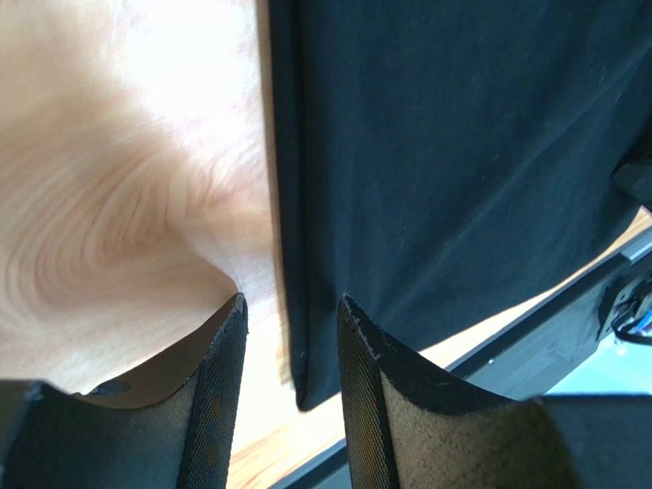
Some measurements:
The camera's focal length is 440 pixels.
the spot at pixel [573, 25] distance to camera:
176 mm.
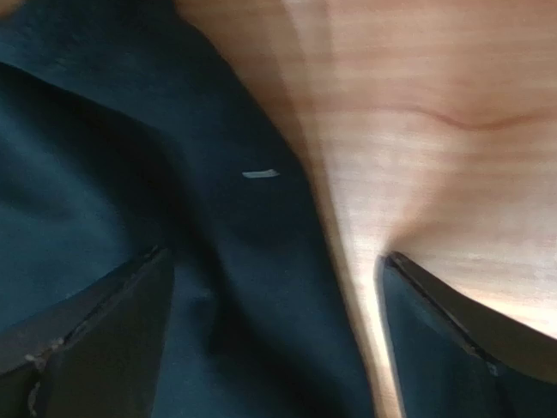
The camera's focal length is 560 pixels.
the spot at pixel [293, 354] distance to camera:
176 mm.
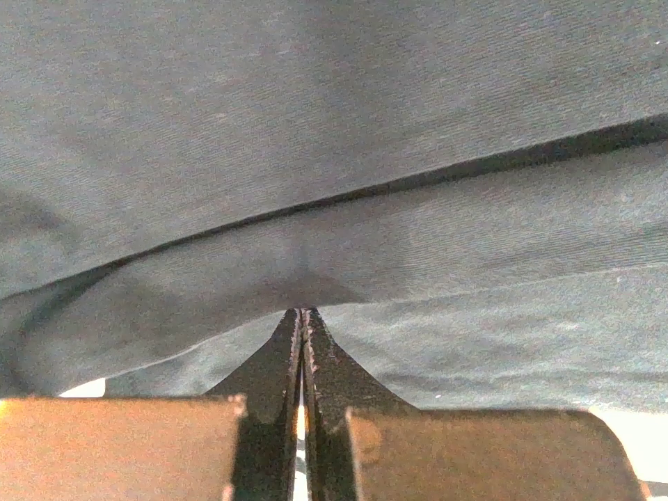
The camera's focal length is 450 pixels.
the spot at pixel [506, 118] distance to camera:
93 mm.
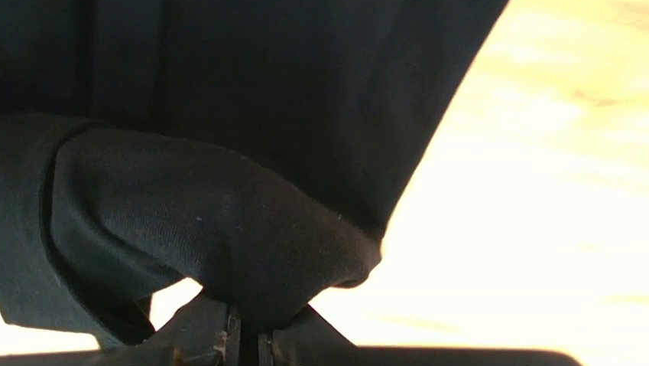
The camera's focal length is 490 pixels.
the spot at pixel [41, 175] distance to camera:
127 mm.
